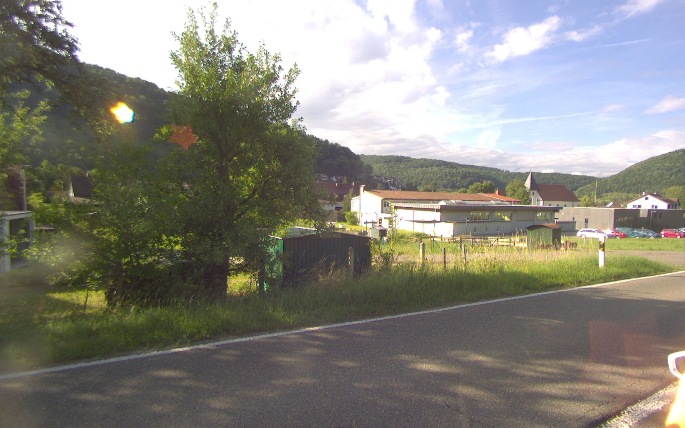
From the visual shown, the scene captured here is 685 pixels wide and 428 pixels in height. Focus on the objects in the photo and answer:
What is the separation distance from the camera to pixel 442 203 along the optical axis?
56951 millimetres

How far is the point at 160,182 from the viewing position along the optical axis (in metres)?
6.85

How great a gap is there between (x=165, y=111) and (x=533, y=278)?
8010 mm

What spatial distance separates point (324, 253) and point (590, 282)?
6.31 metres

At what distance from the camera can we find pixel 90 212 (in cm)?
586

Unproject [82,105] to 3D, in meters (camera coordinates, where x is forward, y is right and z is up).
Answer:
(7.09, -5.30, 2.17)

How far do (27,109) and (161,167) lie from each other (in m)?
7.39

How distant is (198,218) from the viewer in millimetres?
6110

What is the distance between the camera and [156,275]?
645 cm

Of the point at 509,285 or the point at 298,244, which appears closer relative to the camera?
the point at 509,285

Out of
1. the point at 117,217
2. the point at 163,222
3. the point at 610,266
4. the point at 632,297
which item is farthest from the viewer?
the point at 610,266

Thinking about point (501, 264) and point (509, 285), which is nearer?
point (509, 285)

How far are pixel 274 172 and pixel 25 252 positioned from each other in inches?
167

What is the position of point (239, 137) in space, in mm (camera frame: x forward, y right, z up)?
(6468, -1942, 1400)

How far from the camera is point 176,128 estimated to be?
238 inches

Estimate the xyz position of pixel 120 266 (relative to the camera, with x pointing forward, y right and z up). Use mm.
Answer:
(6476, -4148, -884)

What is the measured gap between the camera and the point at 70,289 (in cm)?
1118

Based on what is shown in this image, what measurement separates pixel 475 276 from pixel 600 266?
475 cm

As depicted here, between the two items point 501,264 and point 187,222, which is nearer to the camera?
point 187,222

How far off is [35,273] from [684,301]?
700 inches

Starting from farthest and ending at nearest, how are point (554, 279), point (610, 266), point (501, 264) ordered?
point (610, 266), point (501, 264), point (554, 279)

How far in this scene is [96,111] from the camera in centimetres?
856

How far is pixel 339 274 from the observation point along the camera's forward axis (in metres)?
7.57
